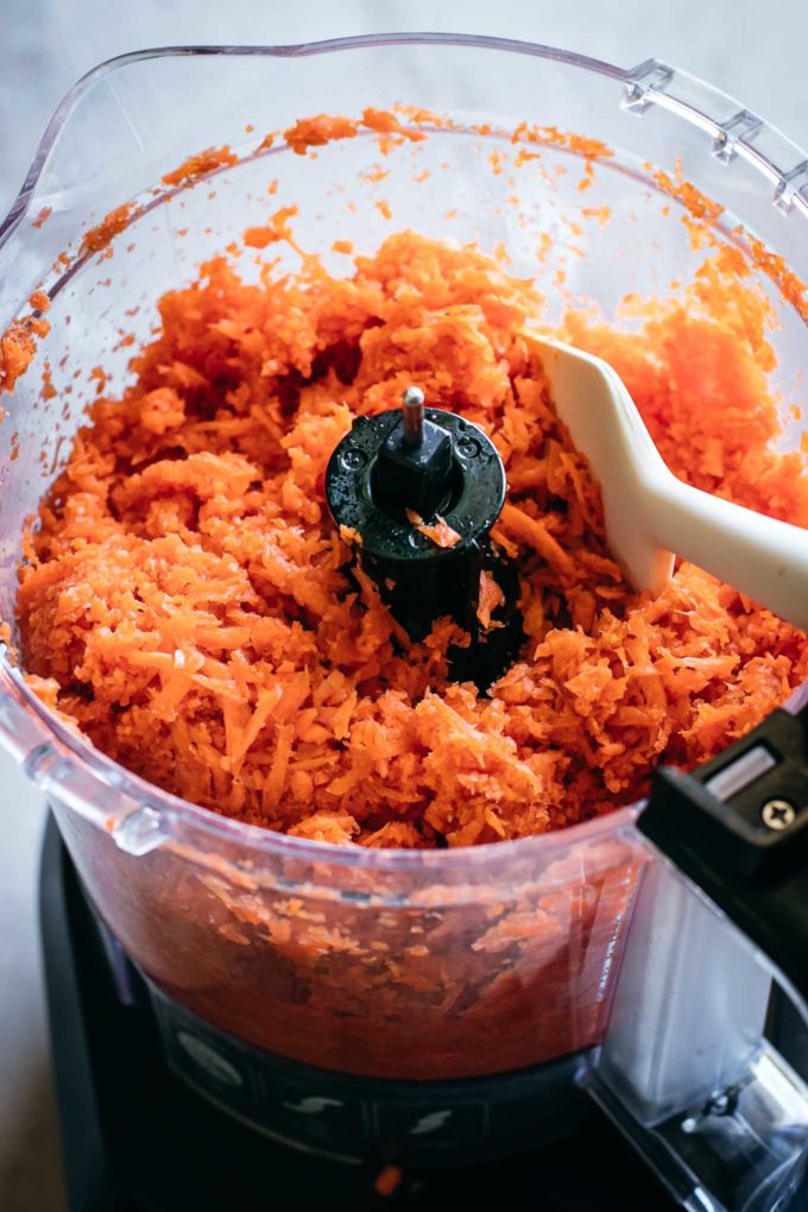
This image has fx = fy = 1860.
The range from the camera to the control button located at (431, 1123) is 517 millimeters.
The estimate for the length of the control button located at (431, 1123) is 31 millimeters.
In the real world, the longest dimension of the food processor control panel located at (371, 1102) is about 115 millimeters.
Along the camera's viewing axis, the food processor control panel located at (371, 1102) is 509 millimeters out.
